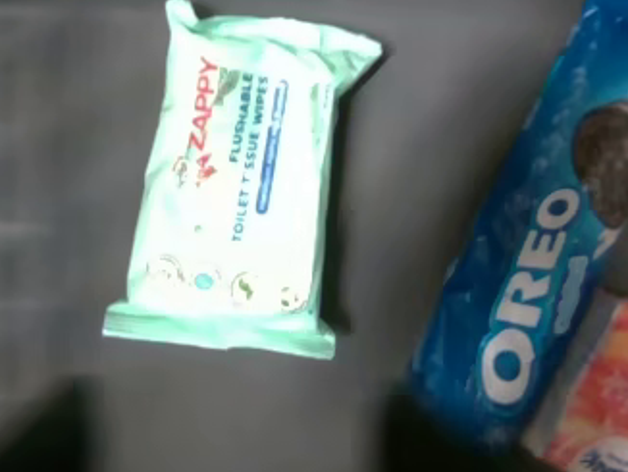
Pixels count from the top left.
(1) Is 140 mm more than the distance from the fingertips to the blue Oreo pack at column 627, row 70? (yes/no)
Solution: no
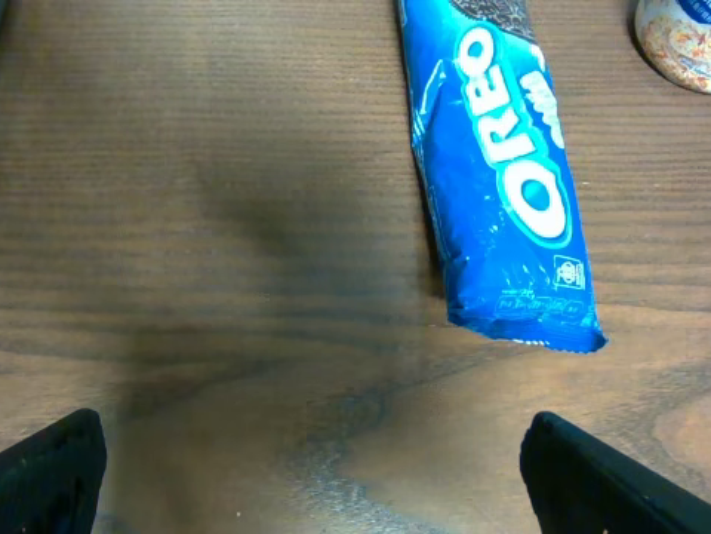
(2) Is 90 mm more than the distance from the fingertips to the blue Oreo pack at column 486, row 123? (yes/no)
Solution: no
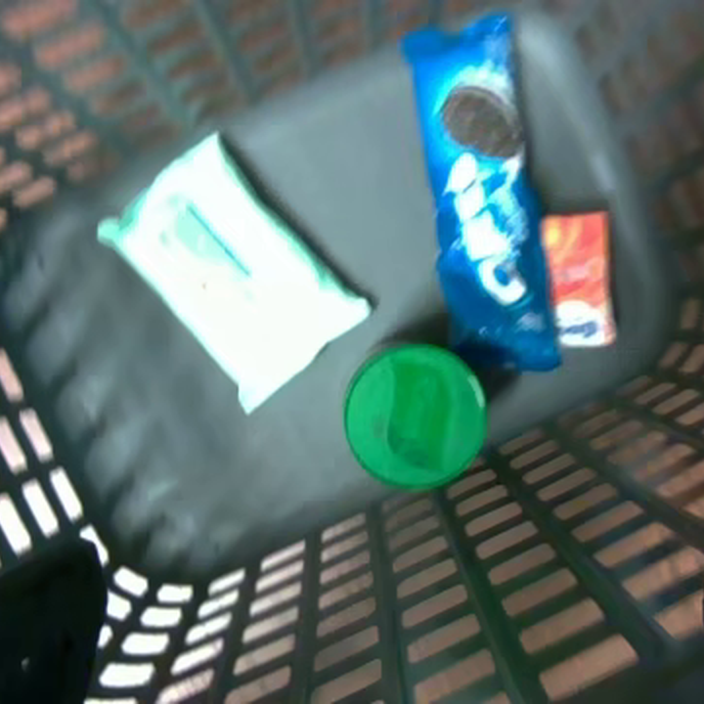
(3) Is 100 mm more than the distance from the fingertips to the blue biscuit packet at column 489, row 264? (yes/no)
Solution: no
